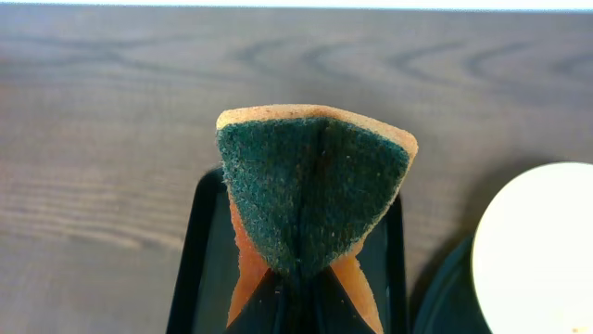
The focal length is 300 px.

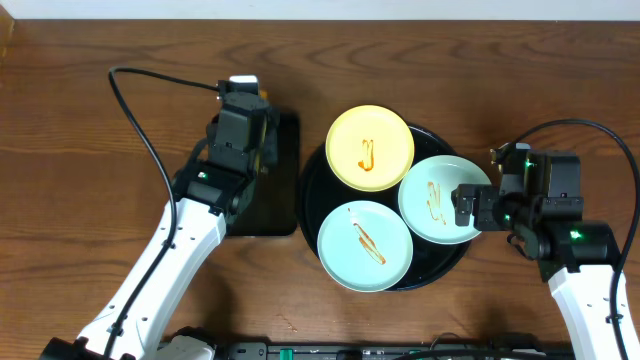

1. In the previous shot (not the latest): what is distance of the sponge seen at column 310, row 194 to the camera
About 8 cm.
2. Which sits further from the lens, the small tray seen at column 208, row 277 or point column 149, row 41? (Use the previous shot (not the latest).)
Point column 149, row 41.
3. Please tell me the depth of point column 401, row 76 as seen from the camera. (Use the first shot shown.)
About 37 cm.
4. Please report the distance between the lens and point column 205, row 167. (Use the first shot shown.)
About 33 cm.
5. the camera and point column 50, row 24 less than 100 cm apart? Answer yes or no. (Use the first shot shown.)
Yes.
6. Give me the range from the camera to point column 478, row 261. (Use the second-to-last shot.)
About 25 cm.
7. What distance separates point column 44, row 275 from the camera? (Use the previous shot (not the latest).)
About 29 cm.
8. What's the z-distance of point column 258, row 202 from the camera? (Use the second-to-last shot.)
About 8 cm.
